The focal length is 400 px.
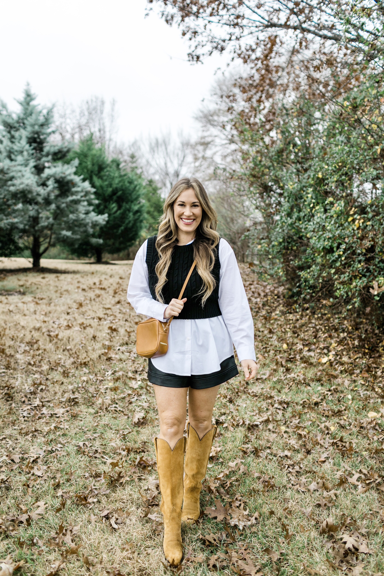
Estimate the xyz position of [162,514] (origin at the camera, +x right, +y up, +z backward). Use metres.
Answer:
(-0.21, -1.60, -2.80)

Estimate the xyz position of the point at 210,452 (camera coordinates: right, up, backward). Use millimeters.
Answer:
(156, -1381, -3344)

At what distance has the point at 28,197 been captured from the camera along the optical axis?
532 inches

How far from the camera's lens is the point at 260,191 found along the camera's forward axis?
27.2ft

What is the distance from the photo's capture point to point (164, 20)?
724 centimetres

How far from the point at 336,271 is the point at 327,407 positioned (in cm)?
260

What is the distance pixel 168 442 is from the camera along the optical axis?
97.3 inches

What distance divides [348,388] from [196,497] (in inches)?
120

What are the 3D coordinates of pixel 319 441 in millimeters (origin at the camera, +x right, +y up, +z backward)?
(1221, -1472, -3807)

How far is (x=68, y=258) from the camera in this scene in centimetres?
2430

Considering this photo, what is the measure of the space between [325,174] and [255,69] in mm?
3663

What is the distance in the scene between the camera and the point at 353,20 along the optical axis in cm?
482

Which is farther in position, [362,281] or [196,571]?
[362,281]

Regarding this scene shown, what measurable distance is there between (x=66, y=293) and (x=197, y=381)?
8728mm

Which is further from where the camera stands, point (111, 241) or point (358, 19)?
point (111, 241)

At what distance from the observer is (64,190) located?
15.1 meters

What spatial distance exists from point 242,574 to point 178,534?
0.43 metres

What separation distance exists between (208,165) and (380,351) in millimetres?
17742

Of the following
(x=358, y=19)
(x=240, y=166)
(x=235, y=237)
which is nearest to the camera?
(x=358, y=19)

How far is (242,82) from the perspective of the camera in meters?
16.3

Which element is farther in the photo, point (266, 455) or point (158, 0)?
point (158, 0)

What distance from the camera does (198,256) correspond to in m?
2.54

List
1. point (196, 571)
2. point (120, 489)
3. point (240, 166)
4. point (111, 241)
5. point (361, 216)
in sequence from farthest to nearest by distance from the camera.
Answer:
point (111, 241) > point (240, 166) > point (361, 216) > point (120, 489) > point (196, 571)
